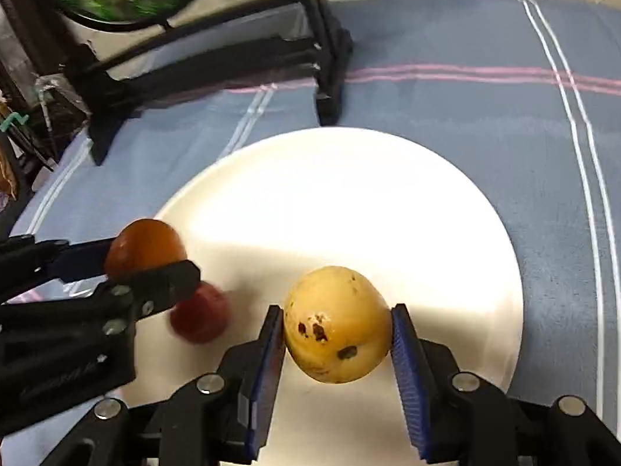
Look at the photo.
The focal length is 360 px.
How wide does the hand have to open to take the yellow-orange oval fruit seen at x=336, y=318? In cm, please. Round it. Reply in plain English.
I'd say 3 cm.
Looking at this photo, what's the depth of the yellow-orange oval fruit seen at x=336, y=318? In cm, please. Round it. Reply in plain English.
10 cm from the camera.
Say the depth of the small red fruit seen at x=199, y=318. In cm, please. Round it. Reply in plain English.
About 19 cm from the camera.
